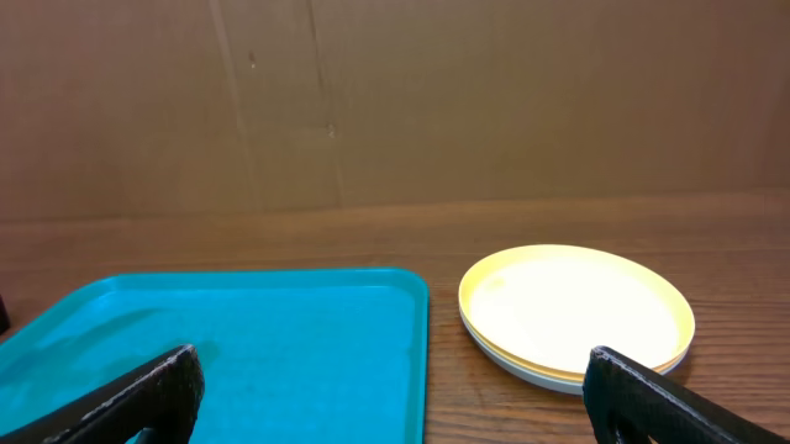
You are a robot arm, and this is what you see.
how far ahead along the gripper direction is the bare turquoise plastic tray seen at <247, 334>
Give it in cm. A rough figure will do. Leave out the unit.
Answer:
23
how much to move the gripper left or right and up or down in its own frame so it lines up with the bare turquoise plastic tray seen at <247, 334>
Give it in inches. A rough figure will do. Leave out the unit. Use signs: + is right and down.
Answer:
-6, 8
